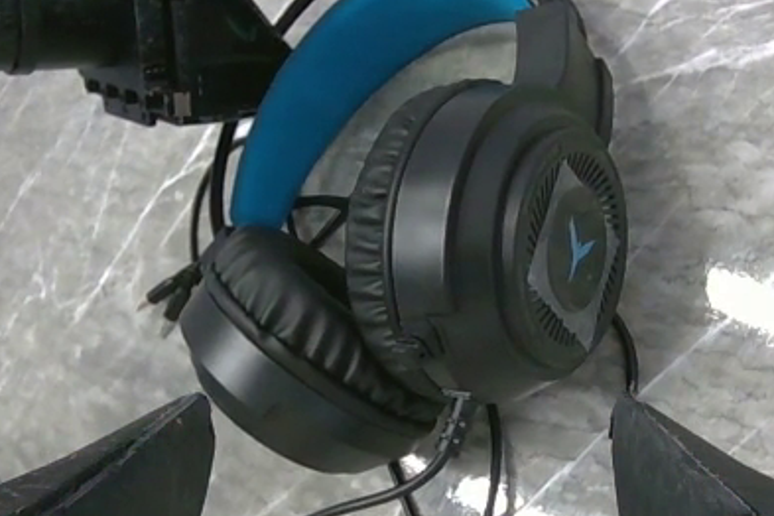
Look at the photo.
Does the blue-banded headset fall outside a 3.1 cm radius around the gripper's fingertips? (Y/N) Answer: Y
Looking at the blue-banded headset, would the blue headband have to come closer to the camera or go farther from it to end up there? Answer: closer
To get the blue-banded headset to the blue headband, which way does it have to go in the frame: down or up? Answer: up
